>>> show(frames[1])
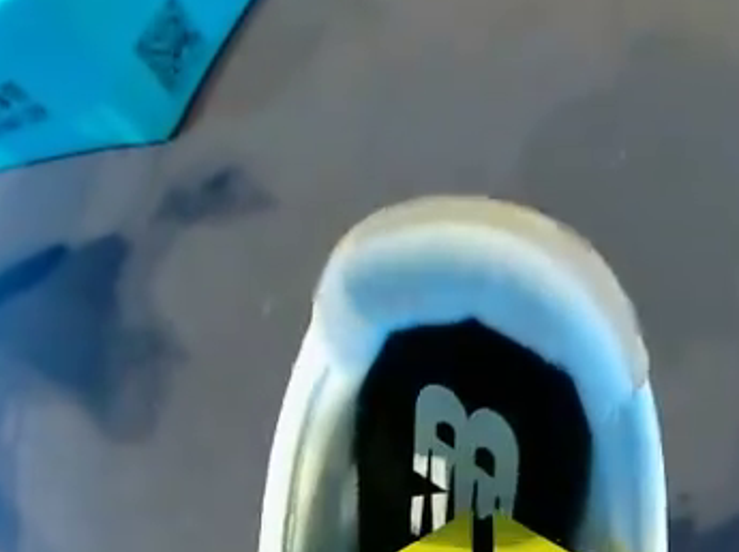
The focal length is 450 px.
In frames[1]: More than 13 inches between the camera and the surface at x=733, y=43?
no
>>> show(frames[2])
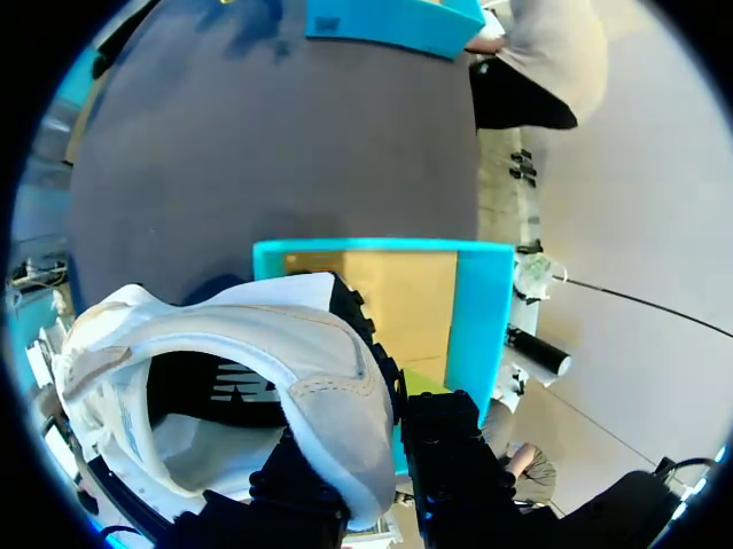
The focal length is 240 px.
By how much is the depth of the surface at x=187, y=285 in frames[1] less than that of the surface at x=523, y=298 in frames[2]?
46 inches
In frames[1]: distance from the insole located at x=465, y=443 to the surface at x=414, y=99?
6 inches
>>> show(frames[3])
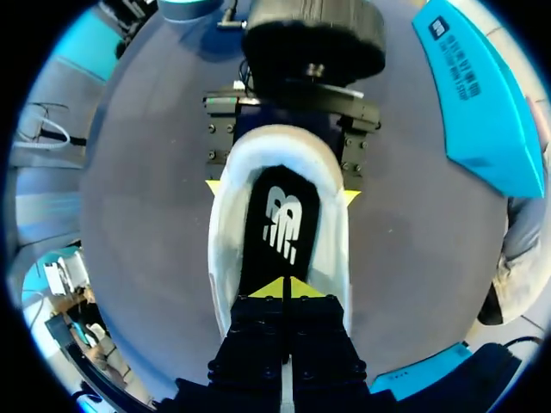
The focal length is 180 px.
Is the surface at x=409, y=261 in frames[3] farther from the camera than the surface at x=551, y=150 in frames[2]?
no
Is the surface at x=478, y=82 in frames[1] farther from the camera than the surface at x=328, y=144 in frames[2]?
no
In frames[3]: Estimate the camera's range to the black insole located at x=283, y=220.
6 inches
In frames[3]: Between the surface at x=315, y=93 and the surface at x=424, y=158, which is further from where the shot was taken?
the surface at x=424, y=158
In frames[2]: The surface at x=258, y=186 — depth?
13 inches
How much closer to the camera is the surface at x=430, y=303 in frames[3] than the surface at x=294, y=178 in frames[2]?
5 inches
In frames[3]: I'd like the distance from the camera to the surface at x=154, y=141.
7 inches
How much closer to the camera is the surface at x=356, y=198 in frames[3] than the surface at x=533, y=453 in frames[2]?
21 inches
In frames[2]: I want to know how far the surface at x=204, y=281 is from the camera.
13 inches
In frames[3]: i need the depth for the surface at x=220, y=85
7 inches
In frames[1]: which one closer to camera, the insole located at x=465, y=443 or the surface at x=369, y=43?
the insole located at x=465, y=443
